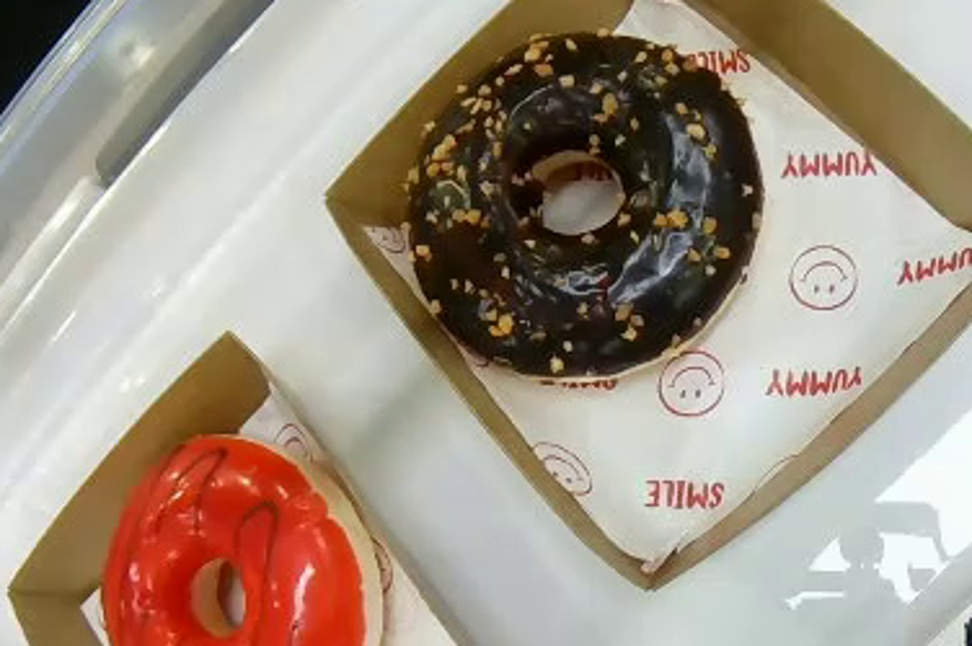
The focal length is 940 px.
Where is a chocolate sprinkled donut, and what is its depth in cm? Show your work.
Location: (549, 303)
Edges: (409, 218), (762, 191)
Apparent span = sqrt((762 - 409)^2 + (218 - 191)^2) = 354 px
Real span: about 9.1 cm
Distance from the camera = focal length * real span / apparent span = 940 * 9.1 / 354 = 24.2 cm
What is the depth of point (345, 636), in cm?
23.0
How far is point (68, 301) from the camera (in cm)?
27.9
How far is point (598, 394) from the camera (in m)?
0.238
